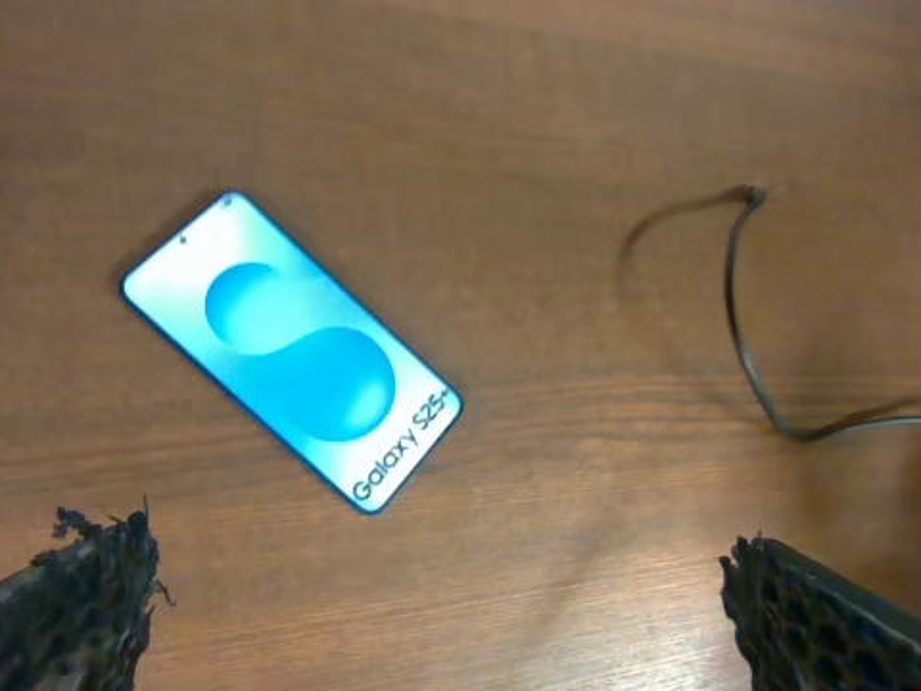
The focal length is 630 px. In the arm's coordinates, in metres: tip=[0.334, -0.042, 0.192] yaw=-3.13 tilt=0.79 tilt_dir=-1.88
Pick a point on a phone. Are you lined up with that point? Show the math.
Phone: pixel (233, 290)
Going straight down, the gripper lands at: (312, 539)
Offset right in the picture ≈ -0.046 m
Offset up in the picture ≈ 0.112 m
Picture right, in the arm's axes = (cos(yaw), sin(yaw)) = (cos(-3.13), sin(-3.13)) = (-1.000, -0.012)
Picture up, in the arm's axes = (-sin(yaw), cos(yaw)) = (0.012, -1.000)
Move = offset right · picture right + offset up · picture up = -0.046 · (-1.000, -0.012) + 0.112 · (0.012, -1.000) = (0.047, -0.111) m
Goal = tip + move = (0.334, -0.042) + (0.047, -0.111) = (0.381, -0.153) m
Distance to move = √(0.047² + (-0.111)²) = 0.121 m
Lined up (within 0.02 m)? 0.121 ≥ 0.02, so no
